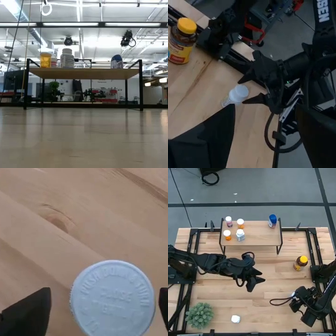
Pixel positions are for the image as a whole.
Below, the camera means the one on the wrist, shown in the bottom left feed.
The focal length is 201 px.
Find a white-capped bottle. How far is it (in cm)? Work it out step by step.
Position in the image: (112, 302)
Edge pixels: (69, 302), (154, 302)
Apparent size = 154 - 69 = 85 px
Actual size ≈ 4.2 cm
Distance from the camera = focal length · actual size / apparent size = 201 · 4.2 / 85 = 9.9 cm
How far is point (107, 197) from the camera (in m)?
0.210
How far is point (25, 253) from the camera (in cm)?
20.0
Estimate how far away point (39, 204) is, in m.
0.208
